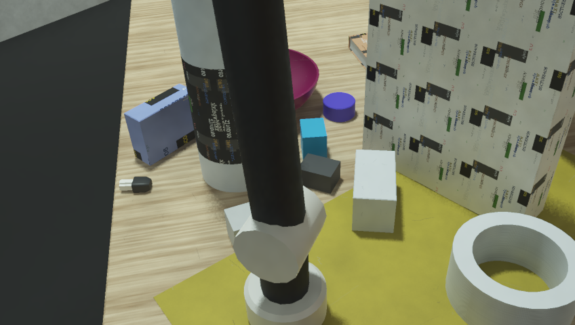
The plug seen at <136, 184> has a depth from the camera of 622 mm.
The camera is separated from the cylinder seen at <339, 107> by 713 mm.
Measured from the camera, the block seen at <320, 172> is 606 mm away.
